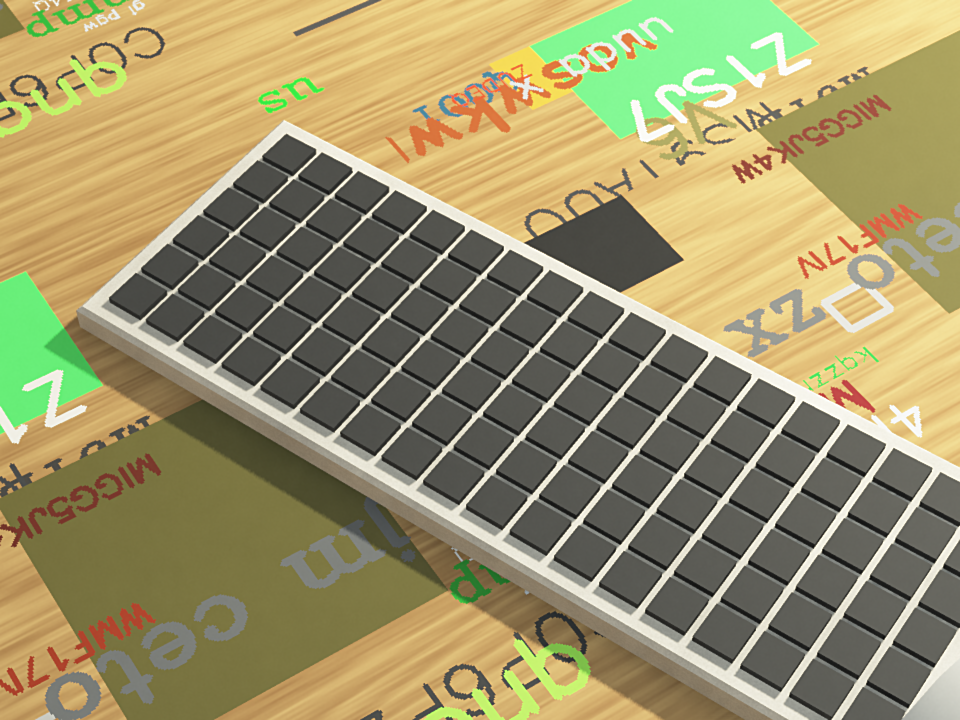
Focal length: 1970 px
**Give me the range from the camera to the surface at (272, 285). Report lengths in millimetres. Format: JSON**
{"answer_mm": 775}

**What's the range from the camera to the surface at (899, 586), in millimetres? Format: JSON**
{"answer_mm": 688}

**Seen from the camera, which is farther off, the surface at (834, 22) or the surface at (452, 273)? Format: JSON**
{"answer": "surface at (834, 22)"}

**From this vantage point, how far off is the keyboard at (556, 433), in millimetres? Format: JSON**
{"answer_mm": 730}

